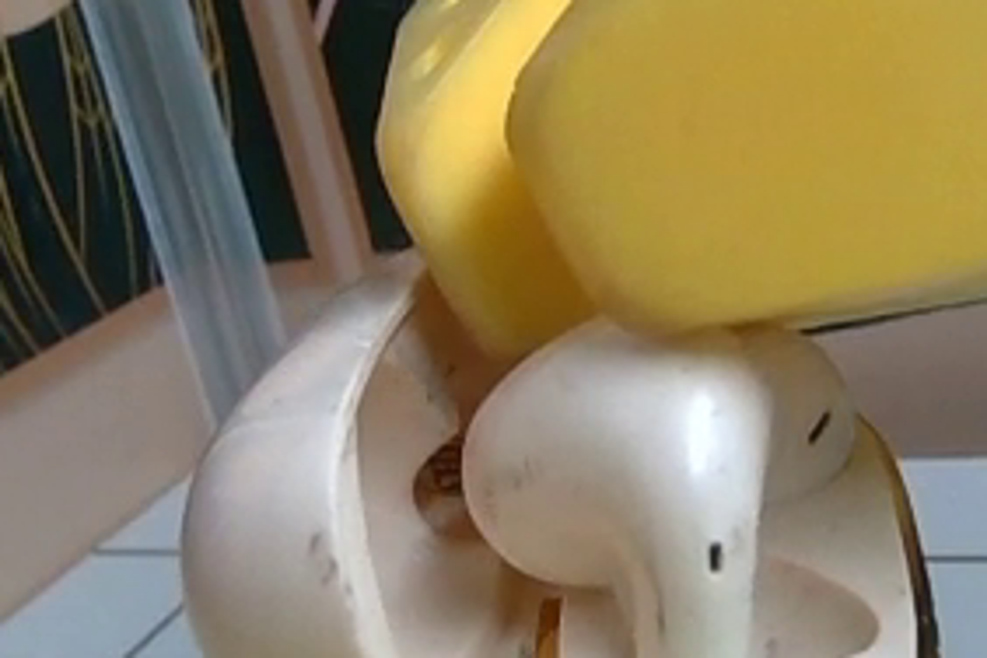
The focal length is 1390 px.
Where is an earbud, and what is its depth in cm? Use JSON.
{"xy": [624, 453], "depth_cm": 7.0}
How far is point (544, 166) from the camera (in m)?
0.070
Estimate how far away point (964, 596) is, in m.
0.569
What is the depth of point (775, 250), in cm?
7.0
